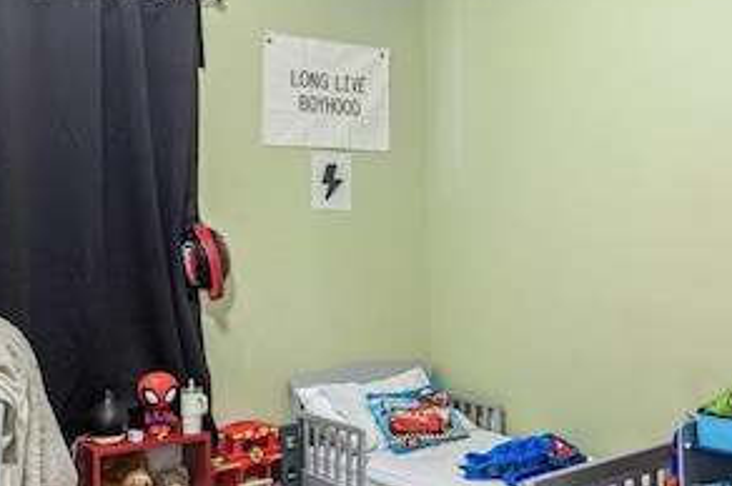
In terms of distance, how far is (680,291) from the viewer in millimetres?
3062

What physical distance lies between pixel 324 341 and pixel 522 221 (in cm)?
104

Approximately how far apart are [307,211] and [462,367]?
1029 millimetres

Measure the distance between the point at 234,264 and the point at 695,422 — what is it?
1966 millimetres

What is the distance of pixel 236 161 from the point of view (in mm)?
3734

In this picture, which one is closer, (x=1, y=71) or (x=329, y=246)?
(x=1, y=71)

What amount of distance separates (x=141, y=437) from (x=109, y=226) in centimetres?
81

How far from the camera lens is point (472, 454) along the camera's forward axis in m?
3.24

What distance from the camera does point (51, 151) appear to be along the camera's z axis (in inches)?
130

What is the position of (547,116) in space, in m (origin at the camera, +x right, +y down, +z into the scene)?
(0.75, -0.52, 3.59)

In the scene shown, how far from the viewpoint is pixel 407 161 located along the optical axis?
13.7 feet

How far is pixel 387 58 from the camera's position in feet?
13.5

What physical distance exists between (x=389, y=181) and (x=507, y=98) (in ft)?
2.29

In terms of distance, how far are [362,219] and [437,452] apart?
117 cm

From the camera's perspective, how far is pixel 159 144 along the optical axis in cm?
350

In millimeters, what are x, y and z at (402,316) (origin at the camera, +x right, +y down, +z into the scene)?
(178, 355, 4185)

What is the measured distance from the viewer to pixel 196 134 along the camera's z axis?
3.59 metres

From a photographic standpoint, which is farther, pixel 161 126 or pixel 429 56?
pixel 429 56

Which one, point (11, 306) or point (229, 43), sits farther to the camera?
point (229, 43)

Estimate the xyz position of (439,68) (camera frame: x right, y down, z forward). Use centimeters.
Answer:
(36, -83, 419)

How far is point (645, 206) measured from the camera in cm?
319
